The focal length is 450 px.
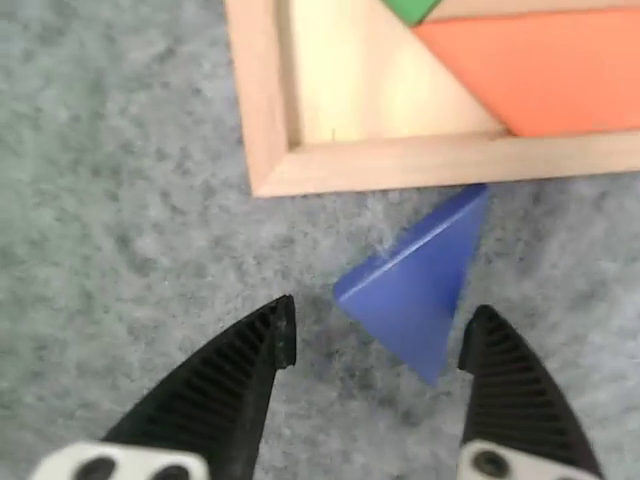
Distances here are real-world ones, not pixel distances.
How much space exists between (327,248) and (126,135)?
61 millimetres

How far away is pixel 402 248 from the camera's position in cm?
12.5

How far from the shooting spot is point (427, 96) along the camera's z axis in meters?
0.112

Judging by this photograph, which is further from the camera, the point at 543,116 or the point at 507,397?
the point at 543,116

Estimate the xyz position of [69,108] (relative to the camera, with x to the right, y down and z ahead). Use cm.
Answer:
(-5.8, -3.0, 10.8)

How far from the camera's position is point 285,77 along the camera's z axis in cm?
10.6

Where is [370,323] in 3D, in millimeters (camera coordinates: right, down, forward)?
(16, 26, 131)

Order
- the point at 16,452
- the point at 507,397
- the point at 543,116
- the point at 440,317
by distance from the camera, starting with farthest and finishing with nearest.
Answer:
the point at 16,452
the point at 440,317
the point at 543,116
the point at 507,397

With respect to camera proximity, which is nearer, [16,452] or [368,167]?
[368,167]

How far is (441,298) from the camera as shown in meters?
0.129

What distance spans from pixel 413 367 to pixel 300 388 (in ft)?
0.131

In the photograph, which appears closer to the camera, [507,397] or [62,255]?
[507,397]

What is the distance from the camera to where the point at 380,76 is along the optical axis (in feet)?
0.358

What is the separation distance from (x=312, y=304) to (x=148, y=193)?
5.8 centimetres

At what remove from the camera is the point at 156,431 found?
0.080 meters

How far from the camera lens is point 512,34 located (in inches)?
4.05

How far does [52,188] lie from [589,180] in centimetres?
14.6

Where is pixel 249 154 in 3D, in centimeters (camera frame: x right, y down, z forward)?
(-1.6, -1.9, 10.9)

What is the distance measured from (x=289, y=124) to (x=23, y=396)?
0.120 metres

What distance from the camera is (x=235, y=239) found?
12.8 cm

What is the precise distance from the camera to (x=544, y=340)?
0.157 m

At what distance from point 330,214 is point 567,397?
12.1 centimetres

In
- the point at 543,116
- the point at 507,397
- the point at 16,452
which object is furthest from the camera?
the point at 16,452
